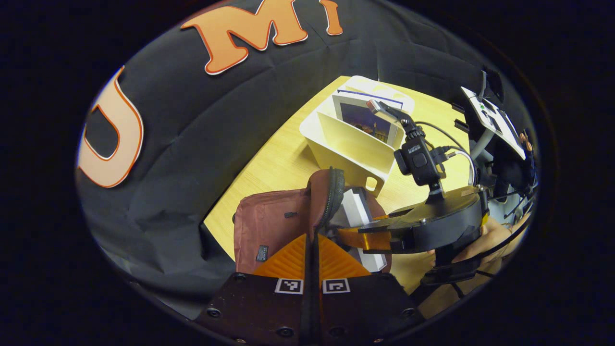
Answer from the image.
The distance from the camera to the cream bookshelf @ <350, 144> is 43.2 cm.
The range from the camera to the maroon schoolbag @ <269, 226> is 33.7 cm.
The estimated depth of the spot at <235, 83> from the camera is 30.5 cm.
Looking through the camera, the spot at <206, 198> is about 47.1 cm away.
